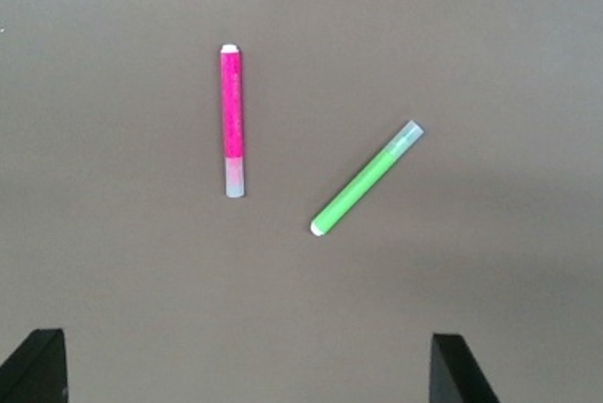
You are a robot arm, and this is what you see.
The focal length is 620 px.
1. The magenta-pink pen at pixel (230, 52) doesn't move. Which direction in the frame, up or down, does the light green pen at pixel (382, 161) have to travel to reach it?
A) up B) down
A) up
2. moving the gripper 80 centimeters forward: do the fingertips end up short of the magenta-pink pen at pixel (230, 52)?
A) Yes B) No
B) No
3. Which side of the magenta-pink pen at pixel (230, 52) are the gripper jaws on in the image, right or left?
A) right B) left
A) right
